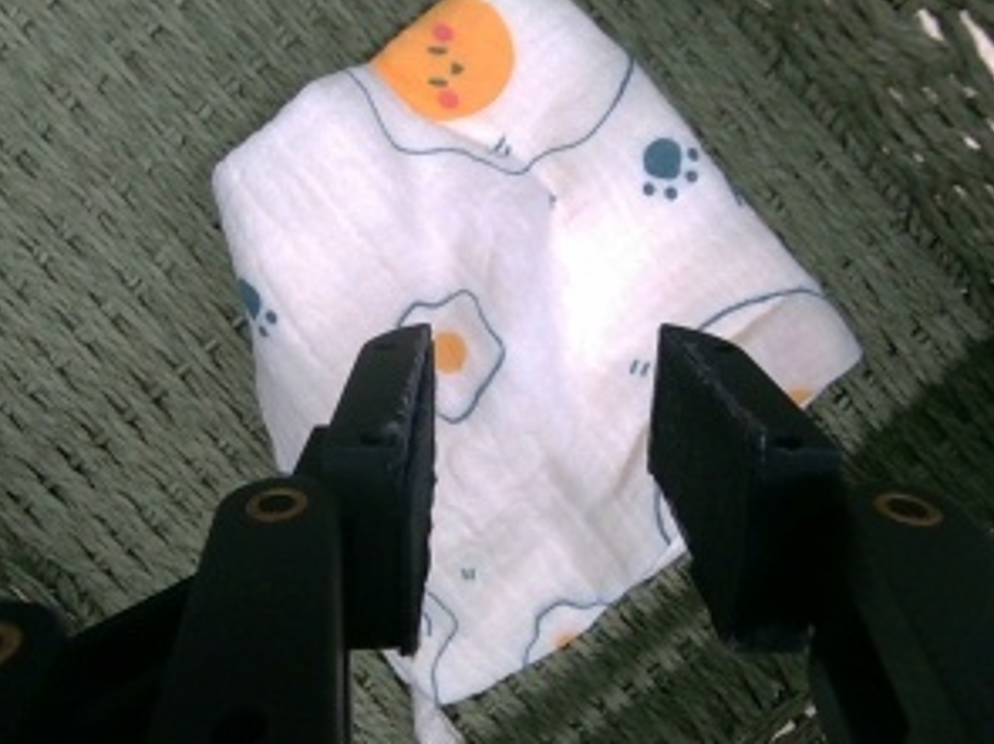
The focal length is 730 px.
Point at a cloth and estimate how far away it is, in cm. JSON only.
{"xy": [480, 193], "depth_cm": 18.5}
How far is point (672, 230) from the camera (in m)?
0.19
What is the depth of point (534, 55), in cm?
18.6
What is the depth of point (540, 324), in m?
0.19
